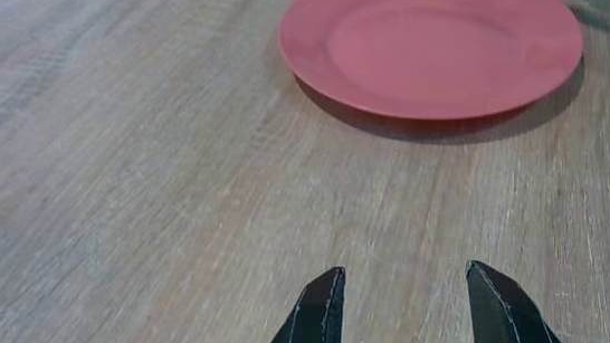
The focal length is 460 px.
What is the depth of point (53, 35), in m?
0.389
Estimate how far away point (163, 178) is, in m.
0.272
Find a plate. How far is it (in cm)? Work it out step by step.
Location: (435, 39)
Edges: (279, 39), (581, 39)
Size in pixels = 581 - 279 = 302 px
True size: about 21.7 cm
Depth = focal length * true size / size in pixels = 460 * 21.7 / 302 = 33.1 cm
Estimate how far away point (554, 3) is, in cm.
34.9
